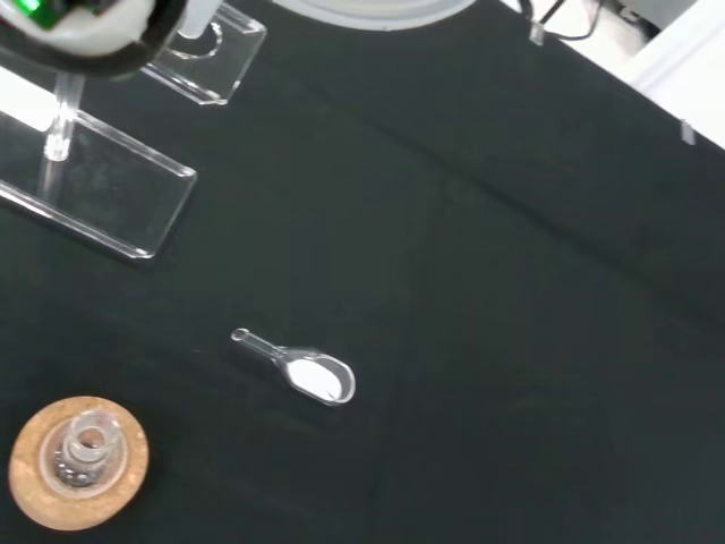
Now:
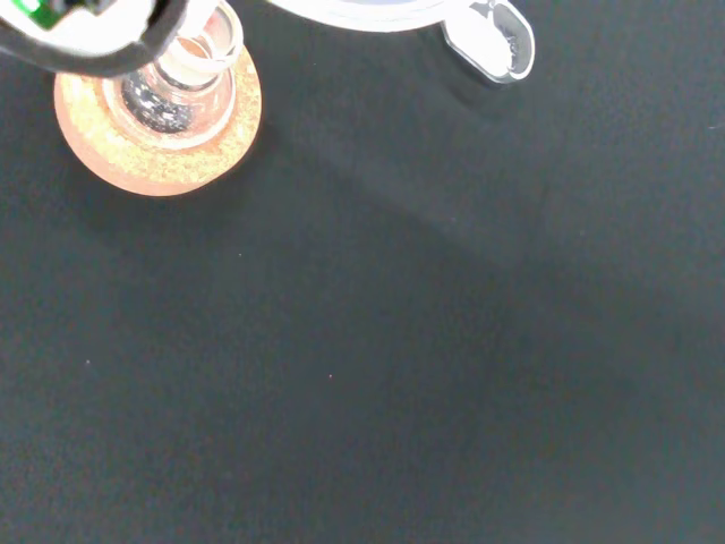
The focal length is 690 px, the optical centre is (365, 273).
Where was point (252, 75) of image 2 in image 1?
[140, 439]
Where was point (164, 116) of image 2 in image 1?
[80, 476]
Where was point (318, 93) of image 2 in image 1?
[196, 436]
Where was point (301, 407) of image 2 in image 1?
out of view
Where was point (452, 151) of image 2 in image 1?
[301, 459]
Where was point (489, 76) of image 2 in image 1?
[324, 402]
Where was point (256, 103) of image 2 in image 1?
[143, 457]
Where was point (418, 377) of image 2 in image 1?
out of view
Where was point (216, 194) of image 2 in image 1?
[120, 521]
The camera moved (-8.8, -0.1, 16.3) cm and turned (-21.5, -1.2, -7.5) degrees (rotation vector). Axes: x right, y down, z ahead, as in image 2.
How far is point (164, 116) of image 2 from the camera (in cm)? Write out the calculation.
Same point in image 1: (80, 476)
Lens distortion: small
With the camera's turn undone = (80, 476) rotated by (21.5, 1.2, 7.5) degrees = (98, 175)
Parallax in x = 98 - 164 = -66 px
Pixels from centre = 98 - 365 = -267 px
Depth = (focal length * move right - pixels from centre * move ahead) / parallax = (690 * (-8.8) - (-267) * 16.3) / (-66) = (-6072 - (-4352.1)) / (-66) = -1719.9 / (-66) = 26.1 cm
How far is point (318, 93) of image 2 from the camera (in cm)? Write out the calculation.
Same point in image 1: (196, 436)
Lens distortion: small
With the camera's turn undone = (196, 436) rotated by (21.5, 1.2, 7.5) degrees = (211, 152)
Parallax in x = 211 - 318 = -107 px
Pixels from centre = 211 - 365 = -154 px
Depth = (focal length * move right - pixels from centre * move ahead) / parallax = (690 * (-8.8) - (-154) * 16.3) / (-107) = (-6072 - (-2510.2)) / (-107) = -3561.8 / (-107) = 33.3 cm
